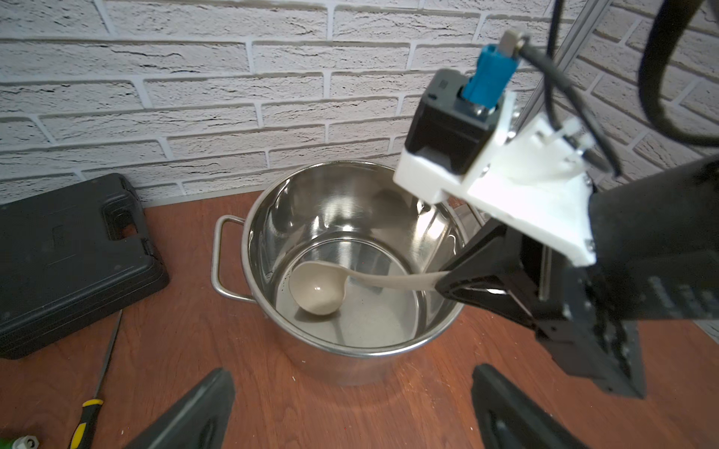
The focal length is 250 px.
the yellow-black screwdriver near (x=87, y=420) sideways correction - 30.8 centimeters to the left
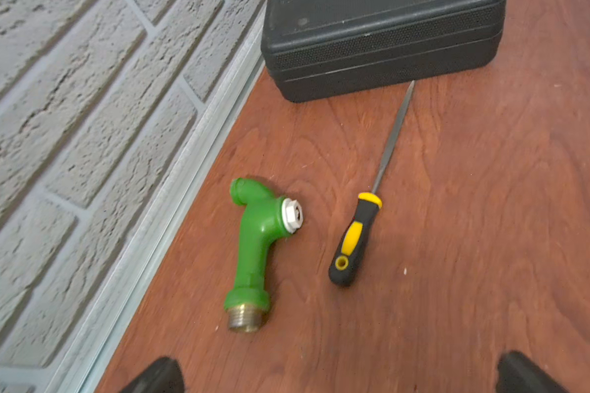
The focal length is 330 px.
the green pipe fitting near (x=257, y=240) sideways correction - 5.8 centimeters to the left
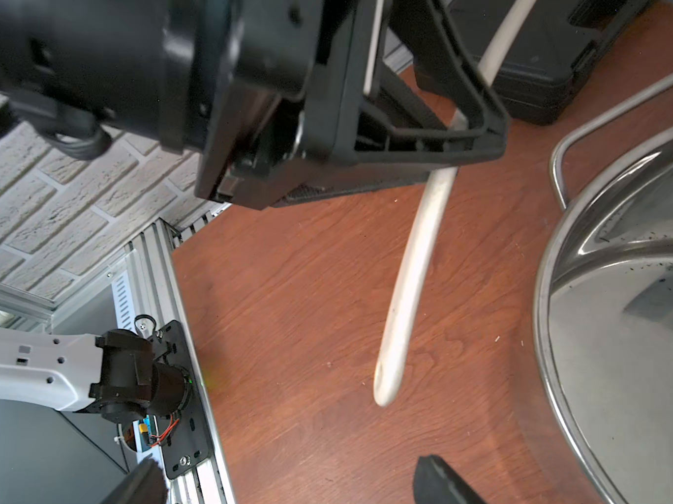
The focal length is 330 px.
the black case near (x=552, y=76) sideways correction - 26.6 centimeters to the right
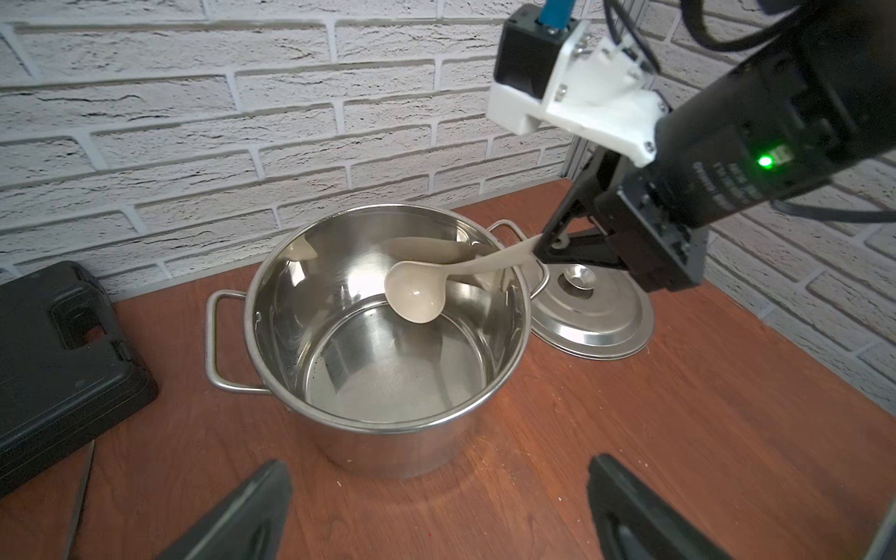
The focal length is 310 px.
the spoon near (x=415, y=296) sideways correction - 3.6 centimeters to the left
